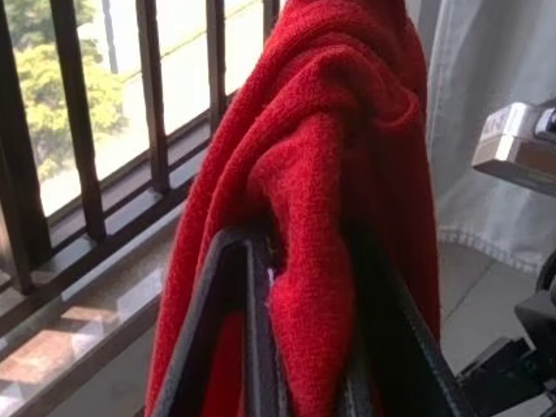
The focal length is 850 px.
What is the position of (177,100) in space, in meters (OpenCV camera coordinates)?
(-0.153, -0.159, 1.279)

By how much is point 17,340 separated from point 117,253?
20.5 cm

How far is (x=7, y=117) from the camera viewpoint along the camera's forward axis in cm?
97.0

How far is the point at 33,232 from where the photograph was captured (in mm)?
1070

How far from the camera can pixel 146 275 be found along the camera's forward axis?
1.178 metres

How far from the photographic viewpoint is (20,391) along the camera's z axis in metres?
1.003

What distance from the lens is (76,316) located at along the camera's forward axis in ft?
3.640

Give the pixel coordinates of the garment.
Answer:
[340,94]

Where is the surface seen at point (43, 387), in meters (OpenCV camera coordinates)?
(-0.290, 0.221, 1.011)

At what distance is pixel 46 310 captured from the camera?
42.58 inches

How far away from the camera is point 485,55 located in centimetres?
93.1

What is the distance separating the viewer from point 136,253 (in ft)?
3.976
